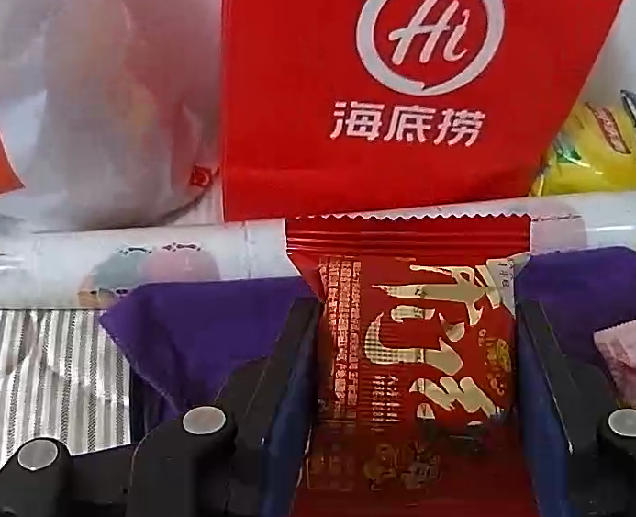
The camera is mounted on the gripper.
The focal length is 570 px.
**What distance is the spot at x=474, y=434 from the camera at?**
0.103 m

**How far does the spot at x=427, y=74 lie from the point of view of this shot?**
0.306 m

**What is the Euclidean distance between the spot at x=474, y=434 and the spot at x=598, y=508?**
0.038 m

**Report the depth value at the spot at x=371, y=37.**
0.286 m

